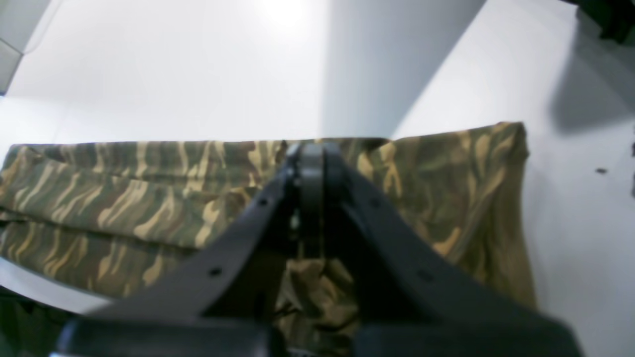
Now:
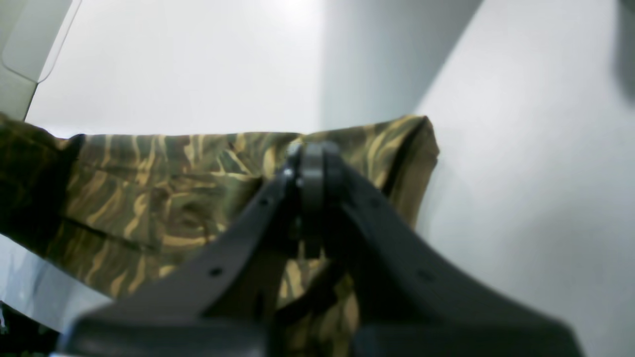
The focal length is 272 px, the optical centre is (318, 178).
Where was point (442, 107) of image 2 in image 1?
[421, 125]
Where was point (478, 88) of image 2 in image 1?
[449, 113]
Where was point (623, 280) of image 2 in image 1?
[536, 260]
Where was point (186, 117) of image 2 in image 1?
[192, 107]
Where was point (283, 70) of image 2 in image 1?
[289, 76]
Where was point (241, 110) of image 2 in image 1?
[248, 107]
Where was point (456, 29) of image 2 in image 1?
[436, 64]
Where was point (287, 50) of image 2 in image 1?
[294, 60]
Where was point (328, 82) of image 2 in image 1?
[330, 93]
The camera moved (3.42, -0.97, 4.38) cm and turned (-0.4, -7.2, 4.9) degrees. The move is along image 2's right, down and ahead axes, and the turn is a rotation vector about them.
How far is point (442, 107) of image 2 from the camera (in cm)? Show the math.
Same point in image 1: (421, 125)
Lens distortion: small
Corrected for the turn = (421, 125) rotated by (0.4, 7.2, -4.9) degrees = (457, 109)
Shift in x = 457 - 442 = 15 px
Pixels from centre = 457 - 318 = 139 px
Depth = (focal length * move right - pixels from centre * move ahead) / shift = (272 * 3.42 - 139 * 4.38) / 15 = (930.24 - 608.82) / 15 = 321.42 / 15 = 21.4 cm
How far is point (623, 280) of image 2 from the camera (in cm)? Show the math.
Same point in image 1: (536, 260)
Lens distortion: too large to triangulate
Estimated depth ~ 14.8 cm
